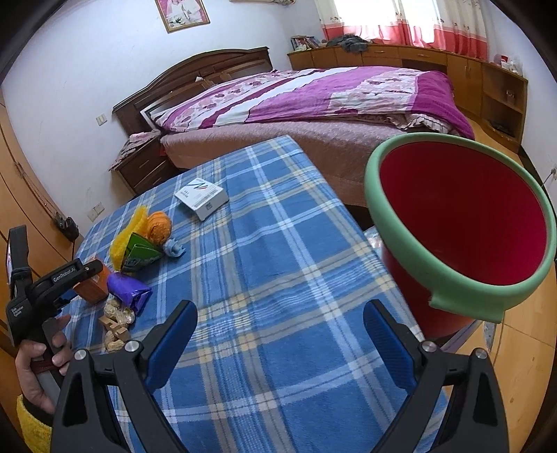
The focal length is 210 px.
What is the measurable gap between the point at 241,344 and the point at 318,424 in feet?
0.272

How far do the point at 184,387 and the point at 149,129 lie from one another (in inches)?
81.15

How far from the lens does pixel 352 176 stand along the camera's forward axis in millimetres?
647

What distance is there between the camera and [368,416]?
9.1 centimetres

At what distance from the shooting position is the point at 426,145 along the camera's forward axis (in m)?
0.223

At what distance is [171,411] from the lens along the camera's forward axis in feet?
0.382

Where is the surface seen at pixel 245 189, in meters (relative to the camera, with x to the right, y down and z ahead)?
(-0.047, -0.073, 0.285)

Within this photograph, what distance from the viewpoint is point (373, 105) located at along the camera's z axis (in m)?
0.515

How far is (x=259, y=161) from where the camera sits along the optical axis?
34.0 centimetres

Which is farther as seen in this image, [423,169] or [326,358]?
[423,169]

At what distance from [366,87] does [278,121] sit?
454 mm

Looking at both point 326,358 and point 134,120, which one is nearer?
point 326,358

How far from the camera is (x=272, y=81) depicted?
63.97 inches

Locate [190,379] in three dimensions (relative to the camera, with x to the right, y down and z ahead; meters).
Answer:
(-0.071, 0.110, 0.135)

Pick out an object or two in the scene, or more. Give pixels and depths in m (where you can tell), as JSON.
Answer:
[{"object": "crinkled purple wrapper", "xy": [130, 291], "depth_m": 0.188}, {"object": "red bin", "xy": [463, 227]}]

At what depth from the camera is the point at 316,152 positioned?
0.674m

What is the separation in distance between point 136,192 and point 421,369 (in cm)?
186.1

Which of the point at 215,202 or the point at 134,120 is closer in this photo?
the point at 215,202
